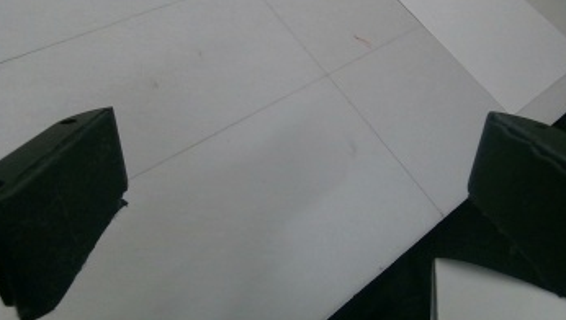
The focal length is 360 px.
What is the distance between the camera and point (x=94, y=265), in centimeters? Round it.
Roughly 15 centimeters.

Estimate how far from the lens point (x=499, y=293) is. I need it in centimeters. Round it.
23 centimeters, roughly.

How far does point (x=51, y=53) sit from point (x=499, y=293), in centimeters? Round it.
Around 30 centimeters, point to point.

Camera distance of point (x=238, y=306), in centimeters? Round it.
Approximately 16 centimeters.

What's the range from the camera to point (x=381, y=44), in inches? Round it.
About 10 inches from the camera.

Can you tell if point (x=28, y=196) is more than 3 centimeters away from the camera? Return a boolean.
true

